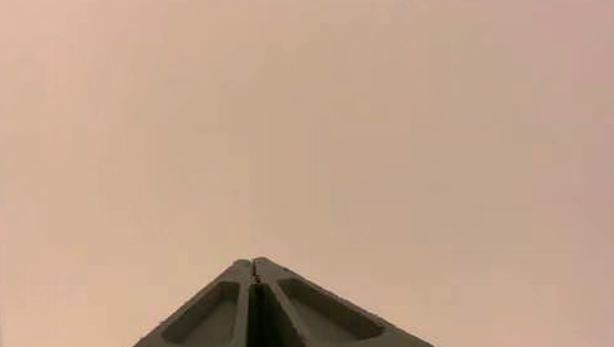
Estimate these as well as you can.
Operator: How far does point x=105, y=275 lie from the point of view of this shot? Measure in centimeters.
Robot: approx. 60.3 cm
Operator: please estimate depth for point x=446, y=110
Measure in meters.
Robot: approx. 0.606 m
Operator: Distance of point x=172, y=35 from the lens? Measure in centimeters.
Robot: approx. 54.5 cm
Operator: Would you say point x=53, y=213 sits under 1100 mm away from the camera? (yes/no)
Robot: yes
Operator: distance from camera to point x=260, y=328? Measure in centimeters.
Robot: approx. 12.3 cm
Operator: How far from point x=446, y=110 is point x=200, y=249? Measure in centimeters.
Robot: approx. 30.4 cm
